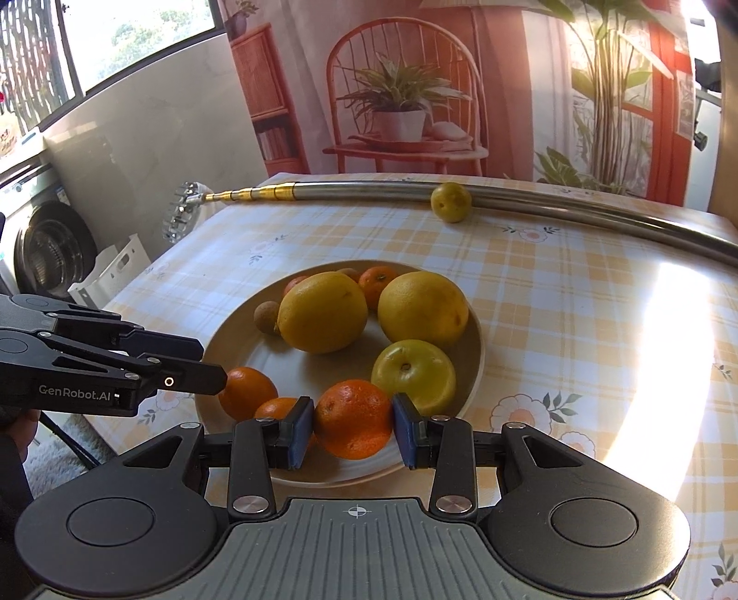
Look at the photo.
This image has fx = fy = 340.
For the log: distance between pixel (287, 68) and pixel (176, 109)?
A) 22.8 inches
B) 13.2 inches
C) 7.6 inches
A)
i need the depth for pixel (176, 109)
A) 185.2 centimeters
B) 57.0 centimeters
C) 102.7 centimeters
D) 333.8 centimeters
C)
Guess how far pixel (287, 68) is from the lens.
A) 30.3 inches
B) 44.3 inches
A)
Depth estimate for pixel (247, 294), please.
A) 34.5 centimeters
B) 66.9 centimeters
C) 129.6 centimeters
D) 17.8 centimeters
A)
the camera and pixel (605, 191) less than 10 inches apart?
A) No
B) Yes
A)
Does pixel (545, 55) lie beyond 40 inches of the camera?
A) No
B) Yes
A)
